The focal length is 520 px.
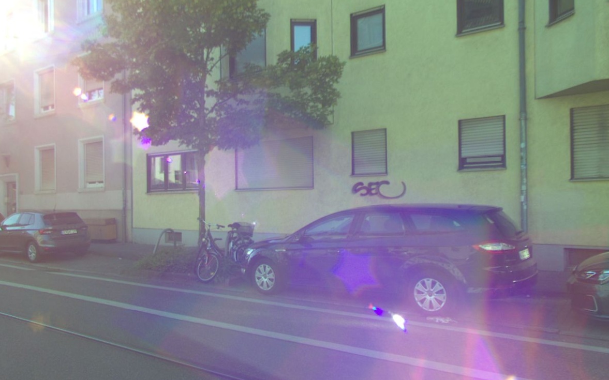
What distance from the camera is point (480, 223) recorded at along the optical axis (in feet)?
23.5

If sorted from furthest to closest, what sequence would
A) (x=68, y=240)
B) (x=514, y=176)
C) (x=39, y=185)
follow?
(x=39, y=185) > (x=68, y=240) > (x=514, y=176)

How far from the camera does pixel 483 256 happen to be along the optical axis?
7.07m

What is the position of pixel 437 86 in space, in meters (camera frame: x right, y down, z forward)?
(2.73, -2.10, 11.43)

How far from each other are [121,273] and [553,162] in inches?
358

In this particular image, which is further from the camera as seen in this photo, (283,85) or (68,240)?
(68,240)

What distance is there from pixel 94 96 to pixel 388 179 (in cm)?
1244

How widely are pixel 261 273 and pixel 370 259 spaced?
2.11 meters

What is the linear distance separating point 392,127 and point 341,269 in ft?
16.2

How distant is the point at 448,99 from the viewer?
446 inches

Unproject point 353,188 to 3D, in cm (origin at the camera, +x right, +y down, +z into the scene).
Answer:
(110, -4, 1247)

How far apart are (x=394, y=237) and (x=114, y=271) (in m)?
7.31

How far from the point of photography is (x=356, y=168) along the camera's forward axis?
12.5 metres

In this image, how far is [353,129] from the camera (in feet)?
40.9

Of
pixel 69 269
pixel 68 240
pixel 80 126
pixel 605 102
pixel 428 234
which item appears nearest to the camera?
pixel 428 234

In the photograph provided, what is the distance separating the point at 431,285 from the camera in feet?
23.9

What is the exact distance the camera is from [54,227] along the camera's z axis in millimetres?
13621

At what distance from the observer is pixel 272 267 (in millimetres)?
8848

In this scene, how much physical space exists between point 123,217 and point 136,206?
26.1 inches

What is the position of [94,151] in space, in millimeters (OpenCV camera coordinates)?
(-7840, -1410, 18372)

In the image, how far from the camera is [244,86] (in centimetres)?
1083

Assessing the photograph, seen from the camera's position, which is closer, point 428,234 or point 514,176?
point 428,234
